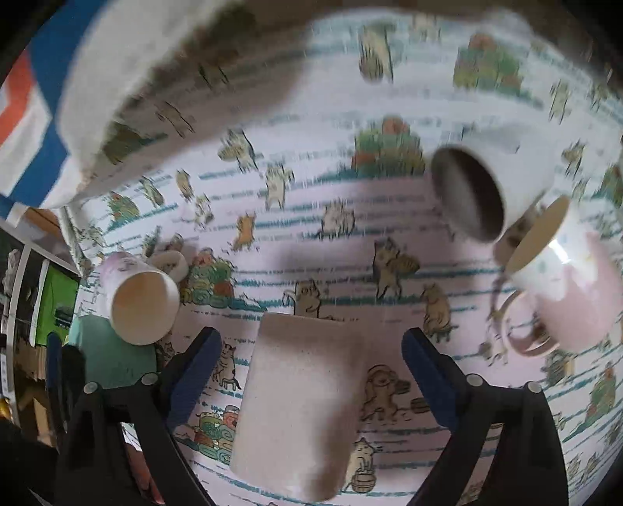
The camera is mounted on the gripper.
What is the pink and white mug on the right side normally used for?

Holding and drinking beverages

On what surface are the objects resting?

The objects are resting on a whitish cloth printed with cartoon animals and bluish-green lines.

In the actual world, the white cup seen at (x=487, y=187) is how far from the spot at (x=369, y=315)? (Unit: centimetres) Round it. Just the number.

16

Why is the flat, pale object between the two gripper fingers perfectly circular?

The flat, pale object between the gripper fingers is not circular; it is rectangular with rounded corners.

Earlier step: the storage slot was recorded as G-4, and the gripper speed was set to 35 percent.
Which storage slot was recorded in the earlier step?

The recorded storage slot was G-4.

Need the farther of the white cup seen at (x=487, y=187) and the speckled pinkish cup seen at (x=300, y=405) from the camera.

white cup

